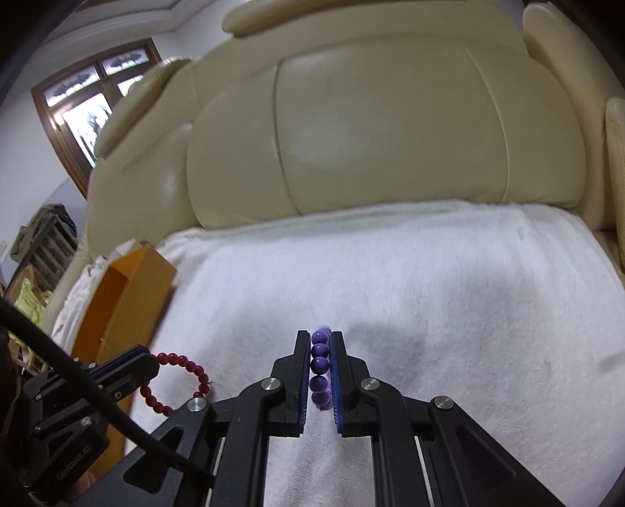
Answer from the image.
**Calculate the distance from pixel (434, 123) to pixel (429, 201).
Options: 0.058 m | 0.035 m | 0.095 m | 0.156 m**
0.095 m

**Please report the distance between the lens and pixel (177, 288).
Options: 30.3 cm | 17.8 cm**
30.3 cm

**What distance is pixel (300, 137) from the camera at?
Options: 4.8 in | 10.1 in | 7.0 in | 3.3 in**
10.1 in

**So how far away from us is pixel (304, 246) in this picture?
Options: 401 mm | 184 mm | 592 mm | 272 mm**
272 mm

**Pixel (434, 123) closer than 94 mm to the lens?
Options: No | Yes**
No

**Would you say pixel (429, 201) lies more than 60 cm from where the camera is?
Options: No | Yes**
No

